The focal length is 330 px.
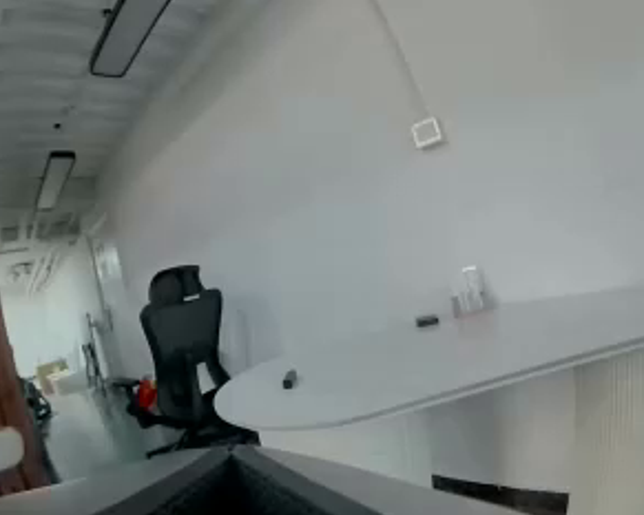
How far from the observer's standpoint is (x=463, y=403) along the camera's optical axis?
1.079 m

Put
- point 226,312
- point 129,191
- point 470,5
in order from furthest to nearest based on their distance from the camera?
point 129,191
point 226,312
point 470,5

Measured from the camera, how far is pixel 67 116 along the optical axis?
2173 mm

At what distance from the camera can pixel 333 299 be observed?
1460 mm

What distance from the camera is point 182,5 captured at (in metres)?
1.643

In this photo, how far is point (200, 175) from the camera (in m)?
2.012

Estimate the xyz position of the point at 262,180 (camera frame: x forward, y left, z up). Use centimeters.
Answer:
(166.4, 29.5, 39.9)

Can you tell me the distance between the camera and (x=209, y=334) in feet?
5.702

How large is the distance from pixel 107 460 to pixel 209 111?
8.492 feet

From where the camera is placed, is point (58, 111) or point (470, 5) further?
point (58, 111)

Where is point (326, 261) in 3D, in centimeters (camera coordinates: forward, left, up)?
(146.4, -2.1, -1.9)

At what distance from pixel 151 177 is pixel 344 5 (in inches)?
77.68

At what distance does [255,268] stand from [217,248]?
1.173ft

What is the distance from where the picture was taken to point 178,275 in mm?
1617

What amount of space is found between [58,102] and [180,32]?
1.154 metres

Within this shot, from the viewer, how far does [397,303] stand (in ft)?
4.170

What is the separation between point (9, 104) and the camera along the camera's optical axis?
1700 millimetres

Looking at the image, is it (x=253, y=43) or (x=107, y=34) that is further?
(x=253, y=43)

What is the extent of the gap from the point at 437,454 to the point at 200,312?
1.304m

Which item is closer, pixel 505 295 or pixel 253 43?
pixel 505 295

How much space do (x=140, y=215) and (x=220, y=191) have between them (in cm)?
126.3

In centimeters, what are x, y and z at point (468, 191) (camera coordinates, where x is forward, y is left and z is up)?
(107.6, -47.6, 21.4)

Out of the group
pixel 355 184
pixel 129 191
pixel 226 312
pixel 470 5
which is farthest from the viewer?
pixel 129 191
